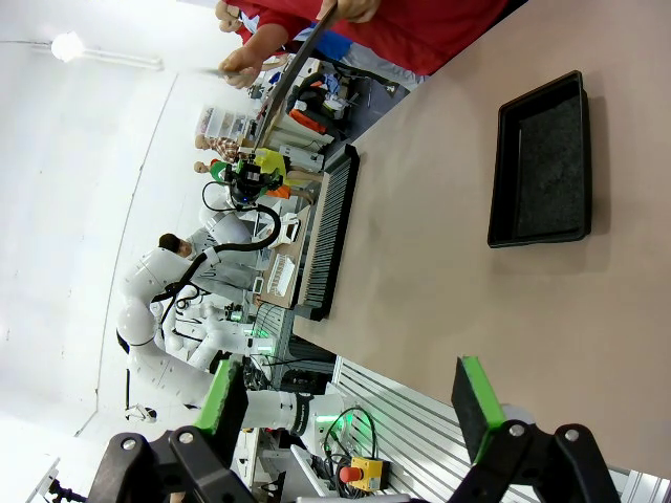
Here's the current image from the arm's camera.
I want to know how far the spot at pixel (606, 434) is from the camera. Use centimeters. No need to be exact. 24
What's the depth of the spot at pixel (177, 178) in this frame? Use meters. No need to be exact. 5.20
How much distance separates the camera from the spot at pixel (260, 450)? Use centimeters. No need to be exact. 232
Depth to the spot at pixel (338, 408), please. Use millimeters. 1051
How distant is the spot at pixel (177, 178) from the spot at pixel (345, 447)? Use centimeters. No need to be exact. 517
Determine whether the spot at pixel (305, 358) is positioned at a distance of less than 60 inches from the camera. no
